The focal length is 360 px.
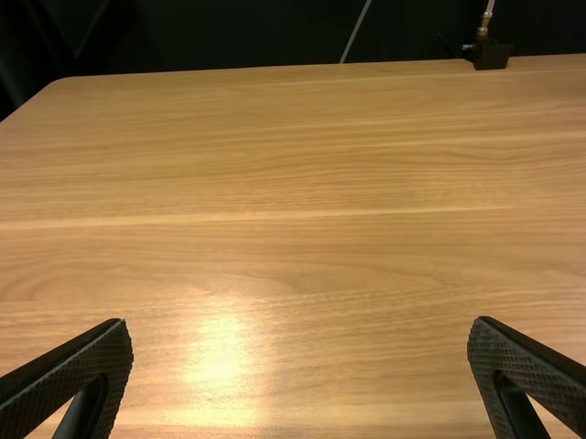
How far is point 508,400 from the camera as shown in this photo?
0.225 feet

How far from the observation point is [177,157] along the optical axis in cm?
38.8

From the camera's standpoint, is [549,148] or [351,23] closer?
[549,148]

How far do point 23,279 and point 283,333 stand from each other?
0.683 ft

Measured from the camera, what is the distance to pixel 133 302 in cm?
25.3

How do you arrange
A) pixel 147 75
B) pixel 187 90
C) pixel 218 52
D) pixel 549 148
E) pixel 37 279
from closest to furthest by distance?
1. pixel 37 279
2. pixel 549 148
3. pixel 187 90
4. pixel 147 75
5. pixel 218 52

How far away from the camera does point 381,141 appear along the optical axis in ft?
1.289

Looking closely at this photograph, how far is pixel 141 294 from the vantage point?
258 mm

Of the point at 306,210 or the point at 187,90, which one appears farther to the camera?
the point at 187,90

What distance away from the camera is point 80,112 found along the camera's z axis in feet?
1.577

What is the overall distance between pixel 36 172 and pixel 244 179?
0.230 m

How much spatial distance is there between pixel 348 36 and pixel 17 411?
2.107 feet

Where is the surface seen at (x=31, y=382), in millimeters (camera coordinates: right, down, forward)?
(-46, 28, 61)

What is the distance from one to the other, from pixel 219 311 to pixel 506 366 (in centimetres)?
20.3

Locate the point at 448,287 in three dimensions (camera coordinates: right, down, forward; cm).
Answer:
(10.7, 4.9, 25.0)

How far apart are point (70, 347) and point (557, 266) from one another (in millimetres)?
302

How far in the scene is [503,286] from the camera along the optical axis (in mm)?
248

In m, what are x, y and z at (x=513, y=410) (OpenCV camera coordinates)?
(0.041, 0.037, 0.067)

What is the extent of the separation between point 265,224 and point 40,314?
0.175m

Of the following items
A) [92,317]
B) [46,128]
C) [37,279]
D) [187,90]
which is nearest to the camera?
[92,317]

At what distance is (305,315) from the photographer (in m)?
0.239

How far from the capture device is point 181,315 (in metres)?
0.244

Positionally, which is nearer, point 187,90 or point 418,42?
point 187,90
